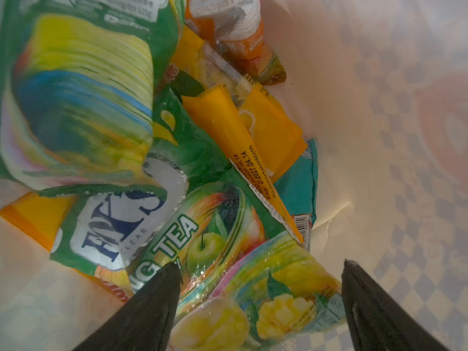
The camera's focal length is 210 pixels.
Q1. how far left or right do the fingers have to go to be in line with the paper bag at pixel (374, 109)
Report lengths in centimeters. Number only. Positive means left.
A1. -8.0

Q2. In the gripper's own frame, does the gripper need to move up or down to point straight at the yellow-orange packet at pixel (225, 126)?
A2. up

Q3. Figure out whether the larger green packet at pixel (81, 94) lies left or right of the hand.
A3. left

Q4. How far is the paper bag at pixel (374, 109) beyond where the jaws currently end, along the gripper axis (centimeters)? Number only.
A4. 7.7

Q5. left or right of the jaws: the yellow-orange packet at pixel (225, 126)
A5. left

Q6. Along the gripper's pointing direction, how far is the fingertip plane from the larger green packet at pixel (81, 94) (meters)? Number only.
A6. 0.012

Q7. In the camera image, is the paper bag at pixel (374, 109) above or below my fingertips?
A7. above

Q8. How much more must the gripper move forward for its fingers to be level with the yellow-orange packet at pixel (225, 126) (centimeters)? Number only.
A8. 3.2

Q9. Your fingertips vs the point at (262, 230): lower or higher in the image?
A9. lower

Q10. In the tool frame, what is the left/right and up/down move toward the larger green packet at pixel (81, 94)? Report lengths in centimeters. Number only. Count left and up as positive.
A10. [6.2, 7.4]

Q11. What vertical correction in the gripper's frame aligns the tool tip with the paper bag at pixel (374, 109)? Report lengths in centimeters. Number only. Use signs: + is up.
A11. 5.2

